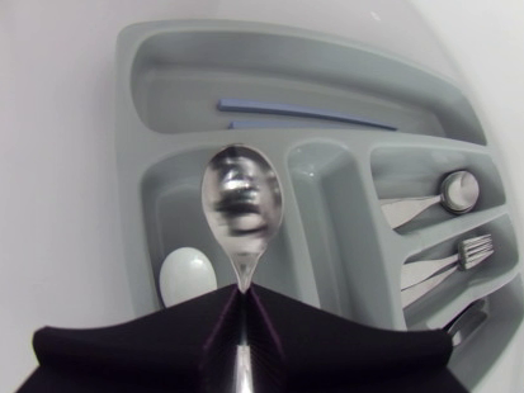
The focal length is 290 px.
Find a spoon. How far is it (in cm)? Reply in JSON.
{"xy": [242, 204], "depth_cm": 9.2}
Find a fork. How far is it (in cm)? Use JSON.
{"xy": [477, 254], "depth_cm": 22.9}
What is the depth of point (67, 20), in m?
0.151
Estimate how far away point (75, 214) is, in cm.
12.8
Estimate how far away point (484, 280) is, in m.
0.198
